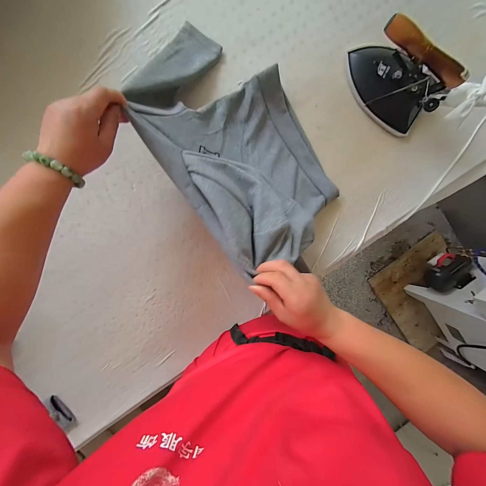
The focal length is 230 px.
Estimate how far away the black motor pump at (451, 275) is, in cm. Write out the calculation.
Edge pixels: (424, 278), (473, 278)
Real size: about 27.4 cm
Size in the image = 473 - 424 = 49 px
Distance = focal length * real size / size in the image = 230 * 27.4 / 49 = 128.6 cm
